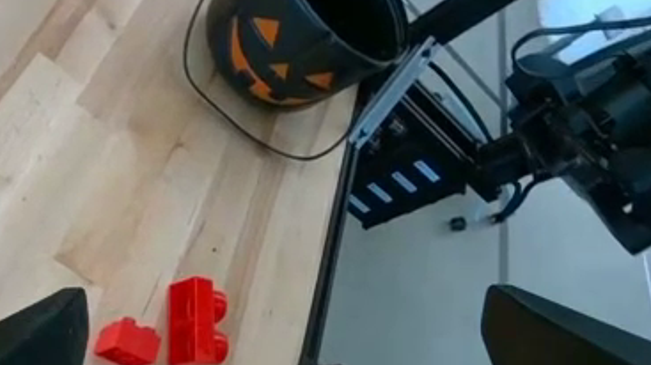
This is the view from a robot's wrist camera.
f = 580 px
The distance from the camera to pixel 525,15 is 421.4cm.
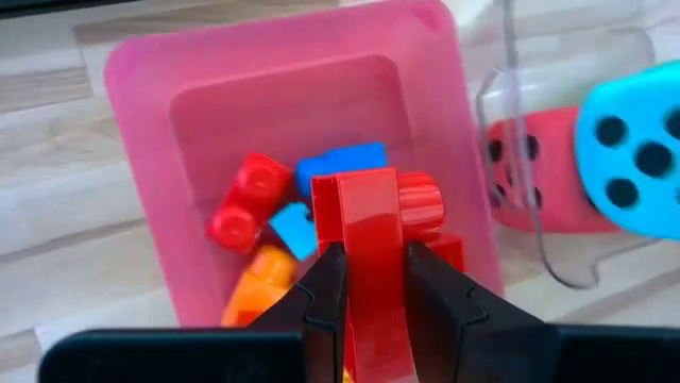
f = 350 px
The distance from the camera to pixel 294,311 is 6.3cm.
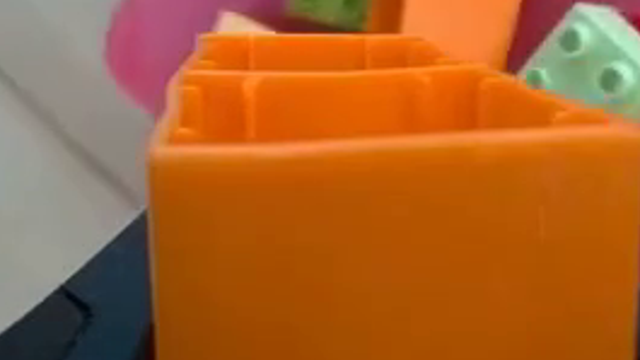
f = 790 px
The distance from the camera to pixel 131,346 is 6.5cm.
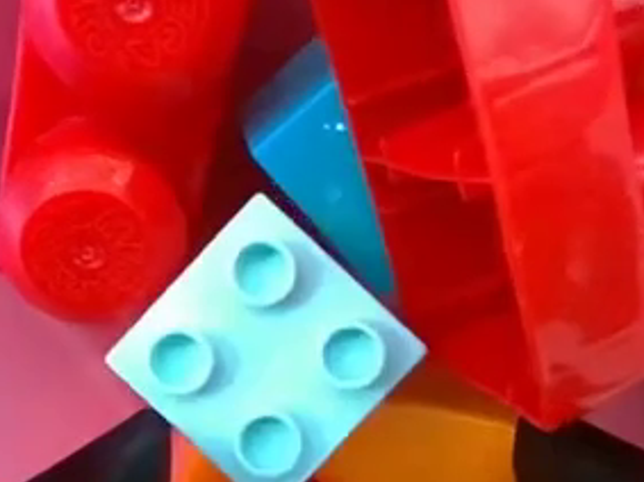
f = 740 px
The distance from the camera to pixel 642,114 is 9.4cm.
